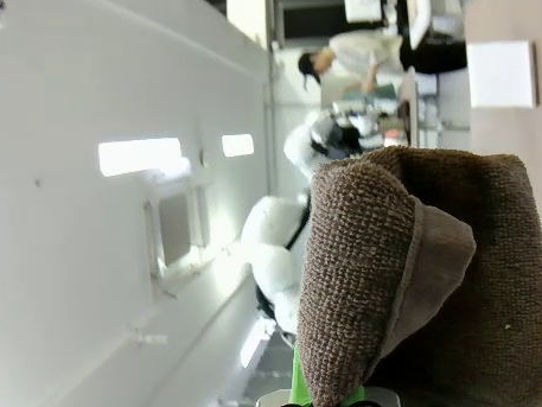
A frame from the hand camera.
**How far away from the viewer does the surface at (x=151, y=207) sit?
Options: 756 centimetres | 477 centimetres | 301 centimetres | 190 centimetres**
301 centimetres

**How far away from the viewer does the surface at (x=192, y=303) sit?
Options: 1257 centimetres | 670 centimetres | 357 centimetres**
357 centimetres

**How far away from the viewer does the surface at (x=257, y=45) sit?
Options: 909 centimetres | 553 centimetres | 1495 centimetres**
553 centimetres

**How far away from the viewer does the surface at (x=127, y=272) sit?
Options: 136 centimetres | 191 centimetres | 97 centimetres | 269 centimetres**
269 centimetres

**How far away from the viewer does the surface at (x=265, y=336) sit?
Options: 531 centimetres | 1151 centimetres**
531 centimetres

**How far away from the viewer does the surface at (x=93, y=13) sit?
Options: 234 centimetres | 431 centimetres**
234 centimetres

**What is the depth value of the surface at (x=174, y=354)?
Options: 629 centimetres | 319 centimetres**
319 centimetres

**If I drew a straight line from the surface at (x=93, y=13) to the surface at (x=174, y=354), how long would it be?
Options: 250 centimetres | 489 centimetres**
250 centimetres

